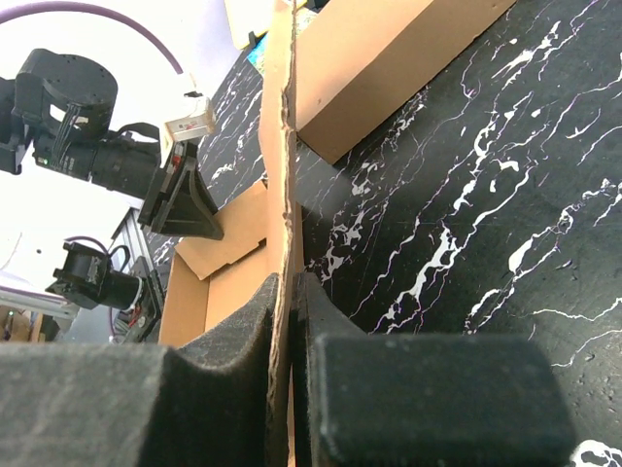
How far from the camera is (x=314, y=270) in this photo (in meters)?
0.407

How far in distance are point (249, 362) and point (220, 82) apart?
0.893 m

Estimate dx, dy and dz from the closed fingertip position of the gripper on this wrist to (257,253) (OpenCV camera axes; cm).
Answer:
(-6.0, 0.4, 33.1)

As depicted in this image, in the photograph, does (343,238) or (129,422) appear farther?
(343,238)

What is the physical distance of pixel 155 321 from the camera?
2.016 ft

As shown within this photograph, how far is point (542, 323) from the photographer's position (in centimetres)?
24.4

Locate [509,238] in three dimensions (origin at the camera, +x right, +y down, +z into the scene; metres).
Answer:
(0.145, 0.001, 0.279)

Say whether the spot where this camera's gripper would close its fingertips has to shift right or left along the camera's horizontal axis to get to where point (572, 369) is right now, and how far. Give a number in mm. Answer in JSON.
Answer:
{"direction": "right", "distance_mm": 31}

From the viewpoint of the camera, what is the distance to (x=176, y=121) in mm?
365

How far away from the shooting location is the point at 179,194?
1.360 feet

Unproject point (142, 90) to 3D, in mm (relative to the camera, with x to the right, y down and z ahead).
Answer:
(-360, -310, 805)

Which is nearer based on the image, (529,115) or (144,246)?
(529,115)

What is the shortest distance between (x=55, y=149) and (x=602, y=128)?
1.491ft

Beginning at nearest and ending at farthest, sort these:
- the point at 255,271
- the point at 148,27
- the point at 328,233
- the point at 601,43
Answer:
the point at 601,43
the point at 328,233
the point at 255,271
the point at 148,27

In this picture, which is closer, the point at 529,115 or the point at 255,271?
the point at 529,115

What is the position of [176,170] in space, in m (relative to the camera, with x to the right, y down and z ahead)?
(-0.139, -0.068, 0.390)

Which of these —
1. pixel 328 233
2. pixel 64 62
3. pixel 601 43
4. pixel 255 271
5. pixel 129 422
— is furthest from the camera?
pixel 255 271

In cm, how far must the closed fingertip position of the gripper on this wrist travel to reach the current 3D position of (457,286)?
18.8

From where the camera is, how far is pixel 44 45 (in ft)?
2.303

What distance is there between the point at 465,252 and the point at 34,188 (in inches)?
34.58

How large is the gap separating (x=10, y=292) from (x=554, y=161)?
1024 mm

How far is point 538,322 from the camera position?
0.806 feet

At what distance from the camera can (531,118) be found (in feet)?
1.002

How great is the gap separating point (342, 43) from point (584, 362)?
0.381 metres

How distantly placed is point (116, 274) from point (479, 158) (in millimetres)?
585

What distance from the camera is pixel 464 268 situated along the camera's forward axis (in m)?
0.295

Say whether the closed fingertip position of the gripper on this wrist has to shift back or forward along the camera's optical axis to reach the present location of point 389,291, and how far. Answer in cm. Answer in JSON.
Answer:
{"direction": "forward", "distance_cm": 18.4}
